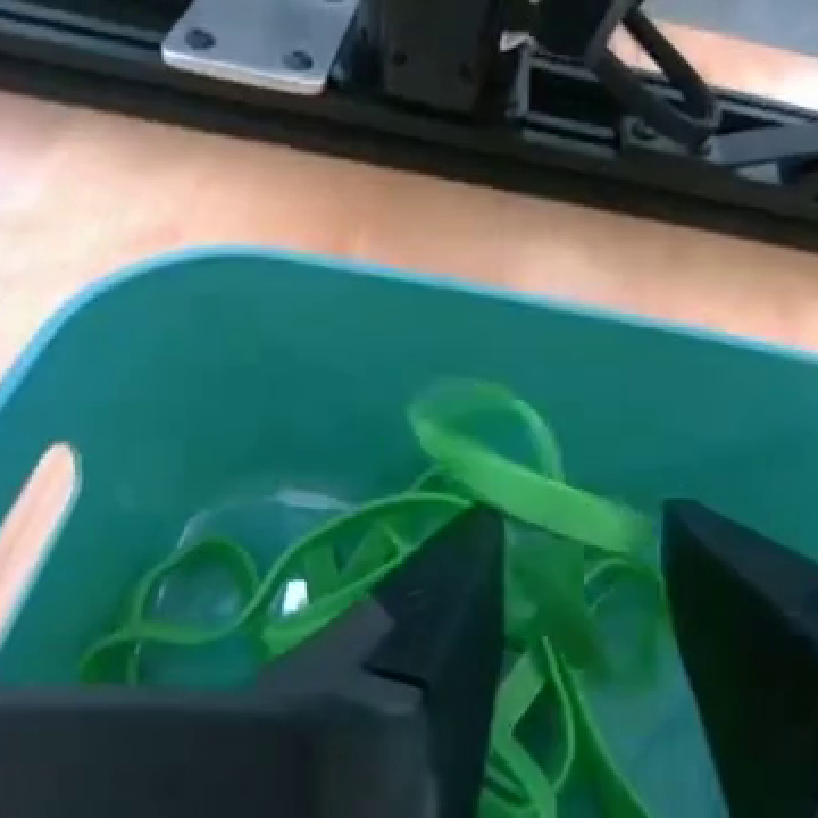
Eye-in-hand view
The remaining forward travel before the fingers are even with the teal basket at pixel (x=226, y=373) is 0.035 metres.
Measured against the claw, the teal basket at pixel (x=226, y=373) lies left.
